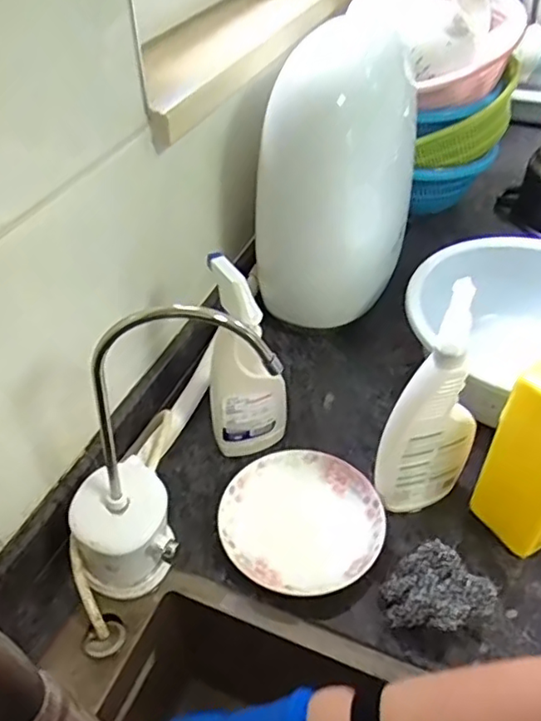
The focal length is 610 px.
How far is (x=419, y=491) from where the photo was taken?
659 mm

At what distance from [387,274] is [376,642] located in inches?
19.85

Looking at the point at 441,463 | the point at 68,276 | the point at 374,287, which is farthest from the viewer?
the point at 374,287

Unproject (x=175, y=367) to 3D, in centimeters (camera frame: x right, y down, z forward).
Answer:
(-12.9, 1.0, 82.9)

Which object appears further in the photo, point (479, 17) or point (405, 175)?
point (479, 17)

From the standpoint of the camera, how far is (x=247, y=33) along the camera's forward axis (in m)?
0.782

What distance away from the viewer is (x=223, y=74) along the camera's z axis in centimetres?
75.5

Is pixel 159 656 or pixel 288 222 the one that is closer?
pixel 159 656

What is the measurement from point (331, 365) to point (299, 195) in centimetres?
23.4

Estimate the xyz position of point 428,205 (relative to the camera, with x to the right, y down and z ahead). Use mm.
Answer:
(268, -262, 1041)

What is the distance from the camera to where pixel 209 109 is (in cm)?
76.9

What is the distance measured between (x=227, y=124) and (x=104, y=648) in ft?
2.040

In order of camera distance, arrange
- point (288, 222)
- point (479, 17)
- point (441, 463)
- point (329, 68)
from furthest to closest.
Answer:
1. point (479, 17)
2. point (288, 222)
3. point (329, 68)
4. point (441, 463)

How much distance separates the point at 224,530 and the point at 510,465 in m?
0.299

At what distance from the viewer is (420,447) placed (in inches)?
24.17

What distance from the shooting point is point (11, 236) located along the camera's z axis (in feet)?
1.630

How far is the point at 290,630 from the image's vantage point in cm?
59.1

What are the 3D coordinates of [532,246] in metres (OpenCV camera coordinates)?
(0.358, -0.155, 0.839)

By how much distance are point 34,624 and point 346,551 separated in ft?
1.060

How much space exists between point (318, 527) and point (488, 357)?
47.1cm

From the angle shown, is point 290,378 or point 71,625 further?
point 290,378

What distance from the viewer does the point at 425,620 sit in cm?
56.1

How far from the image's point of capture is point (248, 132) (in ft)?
2.636
